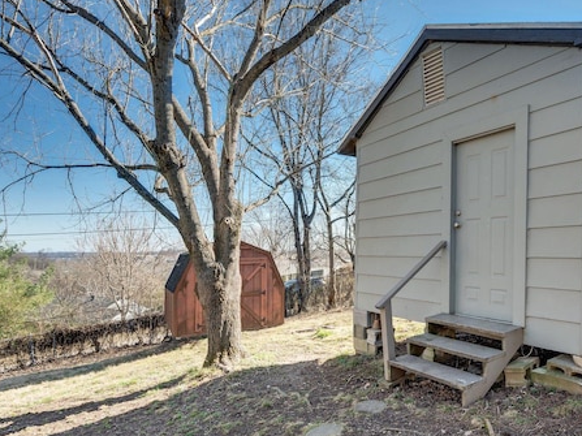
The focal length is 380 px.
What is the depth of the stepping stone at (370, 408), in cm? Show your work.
Endpoints: (354, 406), (386, 407)
Physical size ~ 27.6 cm
Apparent size = sqrt((386 - 354)**2 + (407 - 406)**2) = 32 px
Distance = focal length * physical size / apparent size = 380 * 27.6 / 32 = 327.8 cm
